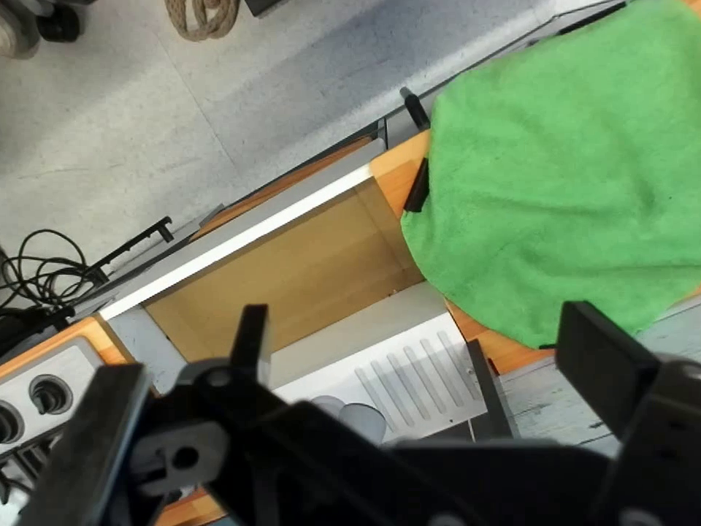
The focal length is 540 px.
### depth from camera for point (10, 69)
107.6 centimetres

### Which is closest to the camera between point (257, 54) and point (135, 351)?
Point (135, 351)

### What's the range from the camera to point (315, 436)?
8.9 centimetres

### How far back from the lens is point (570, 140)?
45.3 centimetres

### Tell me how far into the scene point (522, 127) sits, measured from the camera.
45.7 centimetres

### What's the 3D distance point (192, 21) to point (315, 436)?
108.6 centimetres

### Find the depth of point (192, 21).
101.1 centimetres

